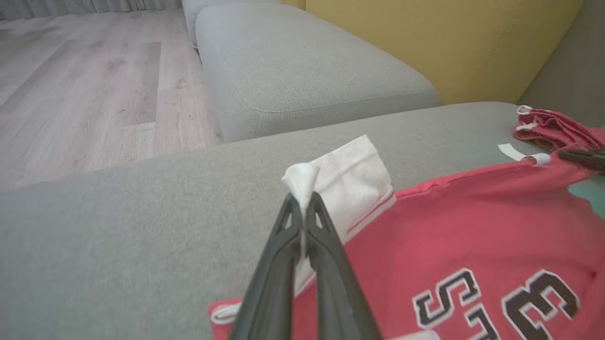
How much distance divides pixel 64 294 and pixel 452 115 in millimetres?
581

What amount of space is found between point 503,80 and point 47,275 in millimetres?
951

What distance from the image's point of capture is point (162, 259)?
191mm

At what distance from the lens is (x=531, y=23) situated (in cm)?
50.8

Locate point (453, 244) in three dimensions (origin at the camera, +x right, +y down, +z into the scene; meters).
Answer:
(0.142, 0.060, 0.215)

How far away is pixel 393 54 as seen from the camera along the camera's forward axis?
809mm

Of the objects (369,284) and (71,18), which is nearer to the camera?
(369,284)

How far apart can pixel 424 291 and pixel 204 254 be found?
0.602 feet

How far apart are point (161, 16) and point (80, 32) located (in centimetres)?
79.7

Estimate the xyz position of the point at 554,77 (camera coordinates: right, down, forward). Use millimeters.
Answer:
(762, -313, 654)

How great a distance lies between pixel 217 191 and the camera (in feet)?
0.819

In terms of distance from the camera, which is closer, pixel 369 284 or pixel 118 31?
pixel 369 284

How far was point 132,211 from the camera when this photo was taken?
0.745 ft

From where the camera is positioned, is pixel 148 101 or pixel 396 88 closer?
pixel 396 88

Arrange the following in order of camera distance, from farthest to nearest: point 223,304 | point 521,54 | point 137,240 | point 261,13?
point 261,13
point 521,54
point 137,240
point 223,304

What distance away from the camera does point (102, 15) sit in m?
2.299

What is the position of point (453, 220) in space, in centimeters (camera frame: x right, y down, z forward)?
(15.4, 4.1, 23.4)

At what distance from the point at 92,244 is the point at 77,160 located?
2.854 feet

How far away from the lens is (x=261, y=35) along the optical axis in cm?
72.1

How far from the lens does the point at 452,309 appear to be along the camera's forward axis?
0.176 meters

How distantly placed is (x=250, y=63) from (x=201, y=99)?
2.221ft

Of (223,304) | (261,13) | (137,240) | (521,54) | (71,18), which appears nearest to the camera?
(223,304)

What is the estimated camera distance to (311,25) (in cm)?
84.0
